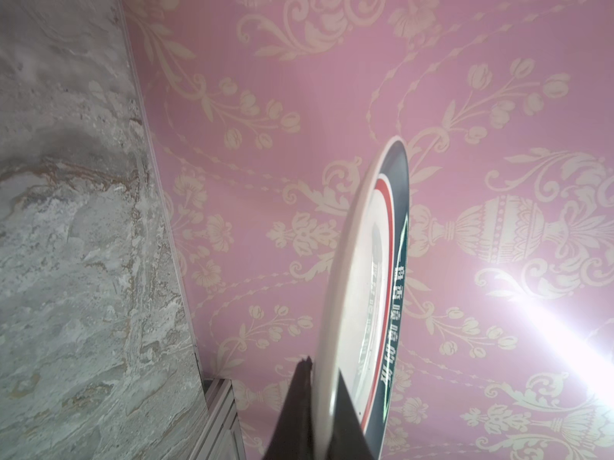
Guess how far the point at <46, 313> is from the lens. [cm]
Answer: 18.9 centimeters.
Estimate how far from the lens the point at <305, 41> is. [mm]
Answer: 276 millimeters.
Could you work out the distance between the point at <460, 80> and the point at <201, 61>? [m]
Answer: 0.287 meters.
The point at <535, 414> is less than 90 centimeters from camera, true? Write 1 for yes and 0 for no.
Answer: 1
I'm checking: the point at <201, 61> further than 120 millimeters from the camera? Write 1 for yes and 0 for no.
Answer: 1
